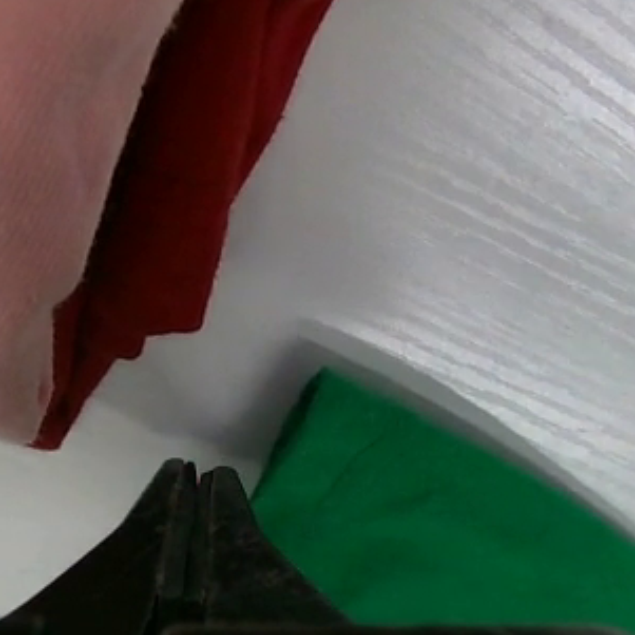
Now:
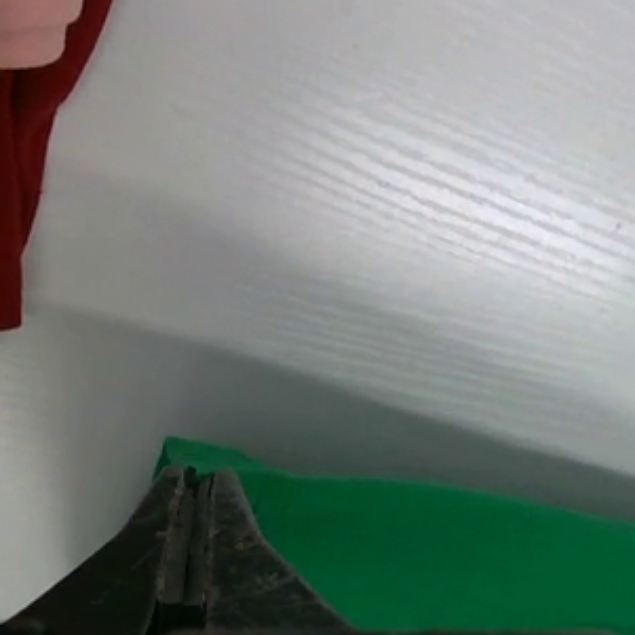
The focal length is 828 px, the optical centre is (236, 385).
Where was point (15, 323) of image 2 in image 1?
[191, 325]
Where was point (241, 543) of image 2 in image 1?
on the gripper
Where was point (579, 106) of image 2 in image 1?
out of view
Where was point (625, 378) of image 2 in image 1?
out of view
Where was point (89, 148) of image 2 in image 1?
[375, 62]
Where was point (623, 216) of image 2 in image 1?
out of view
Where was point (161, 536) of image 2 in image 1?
on the gripper
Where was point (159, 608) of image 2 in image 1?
on the gripper
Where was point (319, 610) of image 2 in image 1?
on the gripper
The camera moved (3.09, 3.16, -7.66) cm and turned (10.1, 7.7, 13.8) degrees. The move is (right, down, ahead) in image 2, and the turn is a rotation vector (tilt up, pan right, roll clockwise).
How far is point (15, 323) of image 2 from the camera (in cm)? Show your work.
Same point in image 1: (191, 325)
Lens distortion: small
Without the rotation = (191, 325) rotated by (-10.1, -7.7, -13.8) degrees = (83, 497)
Shift in y = 497 - 323 = 174 px
Pixels from centre = 497 - 385 = 112 px
Depth = (focal length * move down - pixels from centre * move ahead) / shift = (828 * 3.16 - 112 * (-7.66)) / 174 = (2616.48 - (-857.92)) / 174 = 3474.4 / 174 = 20.0 cm
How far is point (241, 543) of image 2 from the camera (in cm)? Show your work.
Same point in image 1: it moves with the camera, so can't triangulate
Estimated depth ~ 10.1 cm
